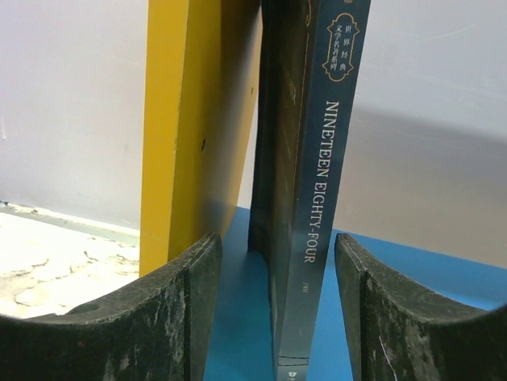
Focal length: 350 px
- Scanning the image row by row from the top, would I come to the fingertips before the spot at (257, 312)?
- Yes
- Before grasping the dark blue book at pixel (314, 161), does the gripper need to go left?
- No
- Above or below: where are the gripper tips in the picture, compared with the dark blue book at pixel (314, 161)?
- Below
